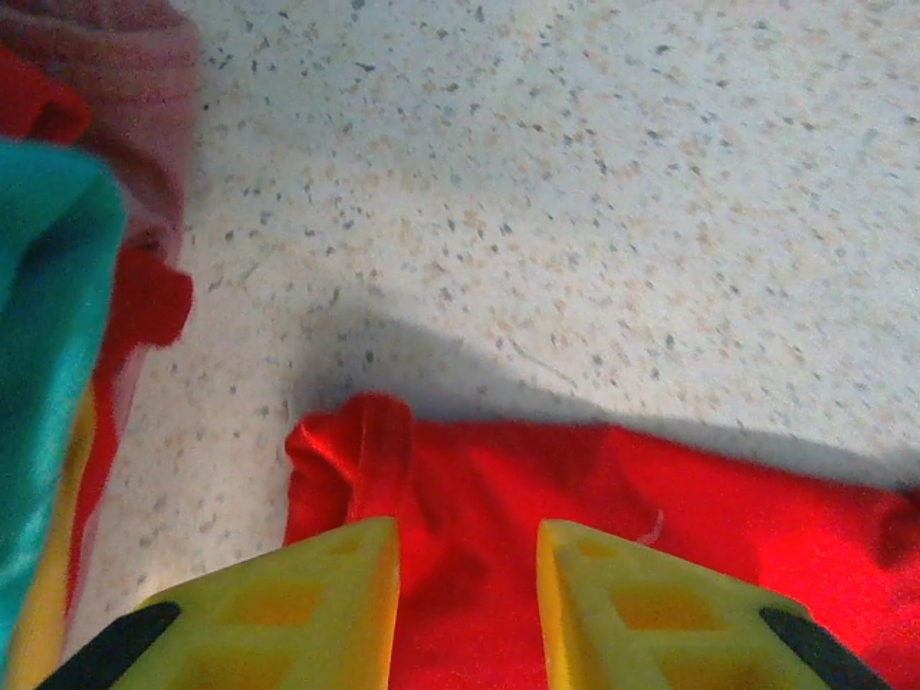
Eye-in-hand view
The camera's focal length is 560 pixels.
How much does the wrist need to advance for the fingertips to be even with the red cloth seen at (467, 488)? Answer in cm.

5.4

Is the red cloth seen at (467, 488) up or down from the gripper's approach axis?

down

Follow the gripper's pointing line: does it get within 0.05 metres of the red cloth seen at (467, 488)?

yes

